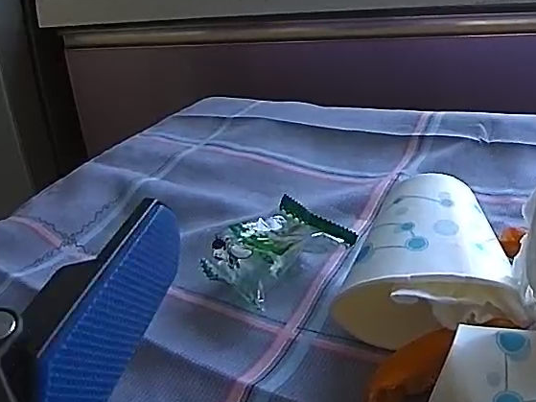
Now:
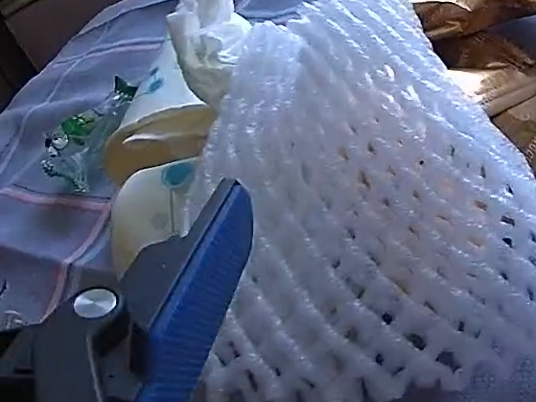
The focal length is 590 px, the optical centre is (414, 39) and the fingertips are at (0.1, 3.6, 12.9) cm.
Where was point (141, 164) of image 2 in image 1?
[407, 320]
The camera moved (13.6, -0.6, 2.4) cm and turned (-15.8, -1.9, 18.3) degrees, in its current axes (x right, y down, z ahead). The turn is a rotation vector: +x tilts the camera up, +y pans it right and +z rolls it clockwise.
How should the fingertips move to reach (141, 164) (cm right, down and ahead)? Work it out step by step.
In image 1: (407, 320)
Lens distortion: too large to triangulate
Estimated depth ≈ 22.0 cm
Right of the camera ≈ -11.2 cm
Down from the camera ≈ 5.1 cm
Offset = (right, down, depth) - fingertips = (-11.2, 5.1, 22.0) - (0.1, 3.6, 12.9) = (-11.3, 1.5, 9.1) cm
If I closed now, would that point be between the fingertips? no
